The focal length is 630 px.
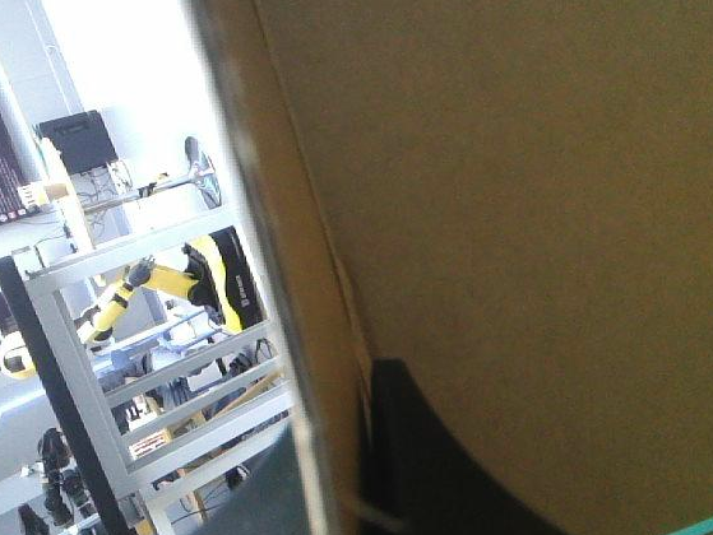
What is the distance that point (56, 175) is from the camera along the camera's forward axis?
12.307 ft

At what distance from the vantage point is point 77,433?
1582 millimetres

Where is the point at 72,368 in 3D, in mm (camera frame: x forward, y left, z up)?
(1564, 694, -247)

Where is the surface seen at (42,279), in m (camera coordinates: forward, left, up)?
(1.548, 0.762, -0.029)

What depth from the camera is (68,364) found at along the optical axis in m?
1.560

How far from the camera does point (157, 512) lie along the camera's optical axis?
1.782m

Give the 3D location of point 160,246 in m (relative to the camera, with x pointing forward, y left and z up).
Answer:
(1.877, 0.583, 0.063)

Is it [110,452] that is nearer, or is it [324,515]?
[324,515]

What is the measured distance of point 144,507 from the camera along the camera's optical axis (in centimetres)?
175.0

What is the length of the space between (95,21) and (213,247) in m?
1.775

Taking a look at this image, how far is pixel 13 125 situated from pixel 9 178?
340mm

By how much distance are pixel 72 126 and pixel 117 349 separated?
1566 mm

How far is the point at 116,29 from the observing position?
137.27 inches

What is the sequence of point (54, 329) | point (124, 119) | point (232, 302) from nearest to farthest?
point (54, 329) → point (232, 302) → point (124, 119)

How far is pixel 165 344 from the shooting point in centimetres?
339.9

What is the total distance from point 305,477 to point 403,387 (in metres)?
0.029

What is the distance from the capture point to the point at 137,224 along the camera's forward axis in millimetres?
4022

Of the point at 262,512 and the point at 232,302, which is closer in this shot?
the point at 262,512

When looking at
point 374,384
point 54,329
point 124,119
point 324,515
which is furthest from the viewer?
point 124,119

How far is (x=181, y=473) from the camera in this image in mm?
1967

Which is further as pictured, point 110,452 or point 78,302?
point 78,302

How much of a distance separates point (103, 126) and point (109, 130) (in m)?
0.038

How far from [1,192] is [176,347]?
166.2 centimetres
